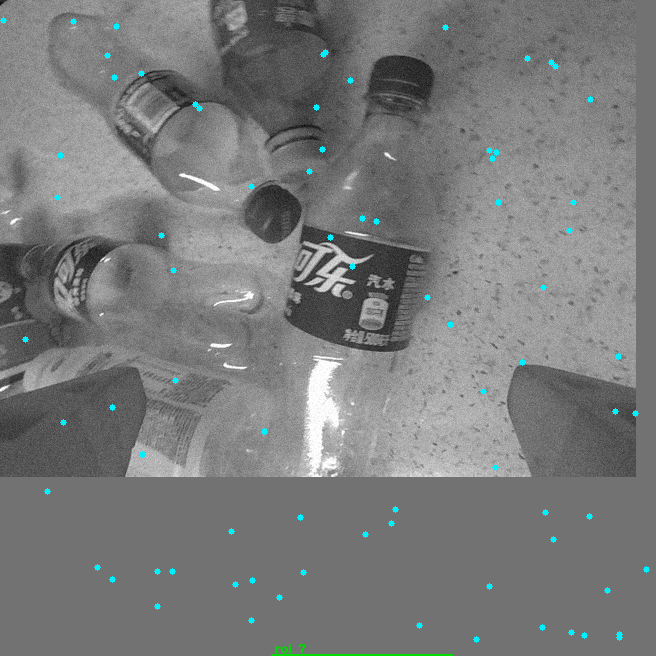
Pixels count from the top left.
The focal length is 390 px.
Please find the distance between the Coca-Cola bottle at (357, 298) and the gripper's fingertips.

About 6.9 cm

